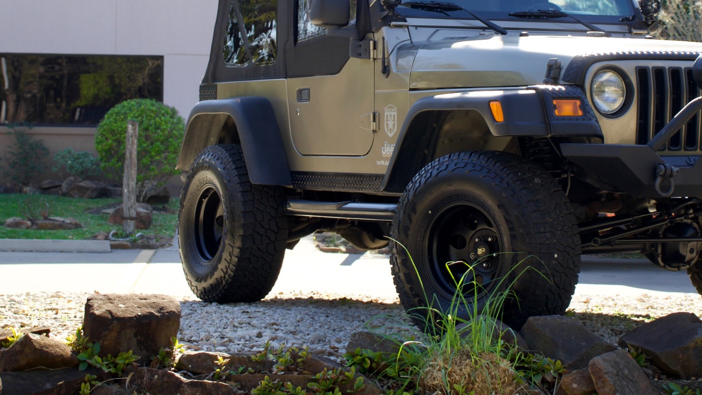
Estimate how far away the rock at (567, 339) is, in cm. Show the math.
Edges: (529, 317), (600, 354)
Real size ≈ 33.4 cm
Size in the image = √((600 - 529)² + (354 - 317)²) = 80 px
Focal length ≈ 1040 px
Distance = focal length · real size / size in the image = 1040 · 33.4 / 80 = 434.2 cm
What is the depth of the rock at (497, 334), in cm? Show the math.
Edges: (456, 328), (526, 342)
Real size ≈ 29.5 cm
Size in the image = √((526 - 456)² + (342 - 328)²) = 71 px
Distance = focal length · real size / size in the image = 1040 · 29.5 / 71 = 432.1 cm
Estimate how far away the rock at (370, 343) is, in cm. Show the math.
Edges: (348, 341), (402, 341)
Real size ≈ 22.9 cm
Size in the image = 402 - 348 = 54 px
Distance = focal length · real size / size in the image = 1040 · 22.9 / 54 = 441.0 cm
